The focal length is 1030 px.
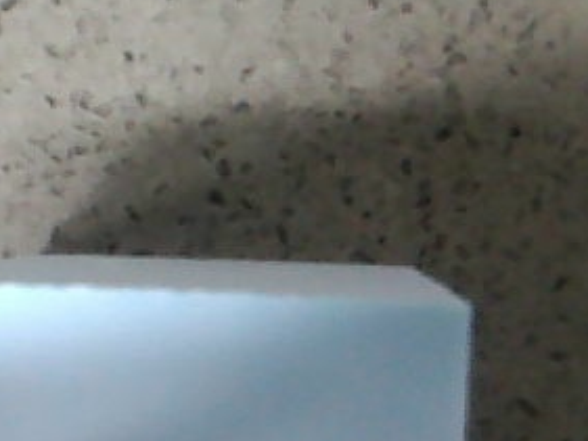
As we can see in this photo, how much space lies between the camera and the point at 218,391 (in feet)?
0.340

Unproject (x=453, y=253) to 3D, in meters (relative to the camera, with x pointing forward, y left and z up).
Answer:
(0.163, -0.024, -0.005)

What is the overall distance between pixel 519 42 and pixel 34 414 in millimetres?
96

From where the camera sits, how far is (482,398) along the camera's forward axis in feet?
0.533

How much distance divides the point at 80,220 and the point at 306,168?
3.7 cm

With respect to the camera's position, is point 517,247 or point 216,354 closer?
point 216,354

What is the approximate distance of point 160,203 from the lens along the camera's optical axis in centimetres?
16.3

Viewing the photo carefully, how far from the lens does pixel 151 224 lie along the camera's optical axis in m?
0.163

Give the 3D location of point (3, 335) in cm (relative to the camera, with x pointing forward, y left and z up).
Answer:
(10.4, 3.0, -1.2)

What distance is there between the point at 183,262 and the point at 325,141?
0.099 ft

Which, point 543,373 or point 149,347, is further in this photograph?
point 543,373

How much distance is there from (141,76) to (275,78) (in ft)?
0.069

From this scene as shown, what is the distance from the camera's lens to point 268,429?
10.4 centimetres

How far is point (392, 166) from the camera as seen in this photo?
16.3cm

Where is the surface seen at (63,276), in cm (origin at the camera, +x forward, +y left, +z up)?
(11.7, 2.7, -0.6)

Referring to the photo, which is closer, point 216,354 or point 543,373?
point 216,354

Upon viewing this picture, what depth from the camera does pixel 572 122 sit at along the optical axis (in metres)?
0.163

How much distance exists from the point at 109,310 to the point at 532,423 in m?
0.084

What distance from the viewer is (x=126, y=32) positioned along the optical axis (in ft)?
0.535

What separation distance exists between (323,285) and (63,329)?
0.033 metres

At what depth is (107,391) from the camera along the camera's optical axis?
4.08 inches
